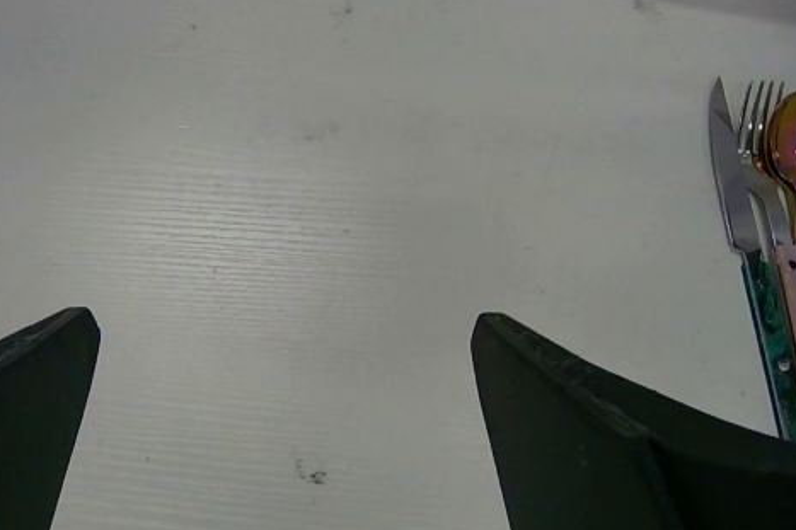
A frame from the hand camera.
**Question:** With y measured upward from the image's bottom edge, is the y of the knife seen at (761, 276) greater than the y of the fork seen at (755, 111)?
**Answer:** no

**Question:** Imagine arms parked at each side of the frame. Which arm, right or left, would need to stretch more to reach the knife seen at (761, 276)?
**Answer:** left

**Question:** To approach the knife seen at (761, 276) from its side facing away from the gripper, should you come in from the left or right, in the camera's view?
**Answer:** right

